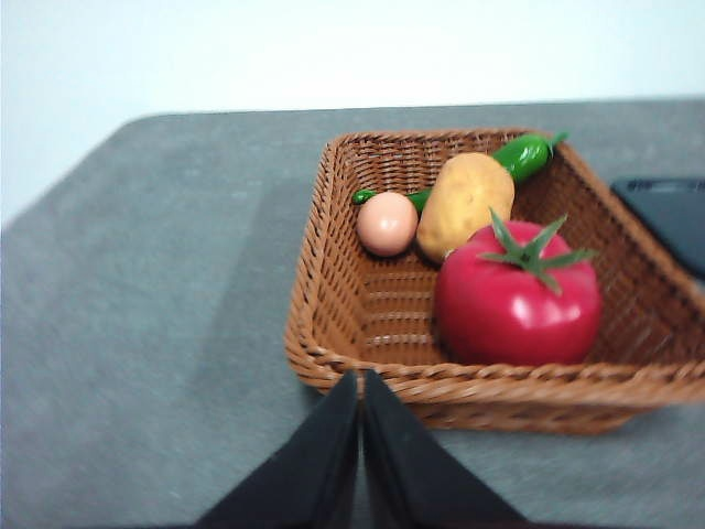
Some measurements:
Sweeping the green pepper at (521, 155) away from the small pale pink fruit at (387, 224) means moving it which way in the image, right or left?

right

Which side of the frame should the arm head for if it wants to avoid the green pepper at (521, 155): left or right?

left

